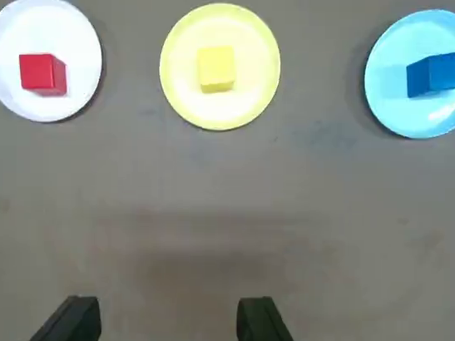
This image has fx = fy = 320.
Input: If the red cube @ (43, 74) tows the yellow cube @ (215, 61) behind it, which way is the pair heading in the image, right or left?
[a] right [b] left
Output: [b] left
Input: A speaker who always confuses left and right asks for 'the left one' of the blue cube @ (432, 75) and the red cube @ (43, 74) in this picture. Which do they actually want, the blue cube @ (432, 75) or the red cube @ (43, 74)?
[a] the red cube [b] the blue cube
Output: [b] the blue cube
